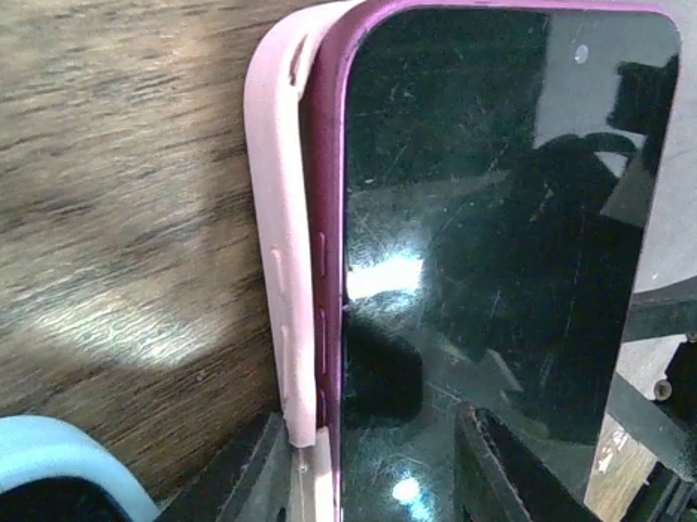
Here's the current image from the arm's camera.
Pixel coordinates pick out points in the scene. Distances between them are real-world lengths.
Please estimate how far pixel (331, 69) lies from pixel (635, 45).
54 mm
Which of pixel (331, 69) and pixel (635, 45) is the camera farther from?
pixel (635, 45)
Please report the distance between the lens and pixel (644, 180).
105 mm
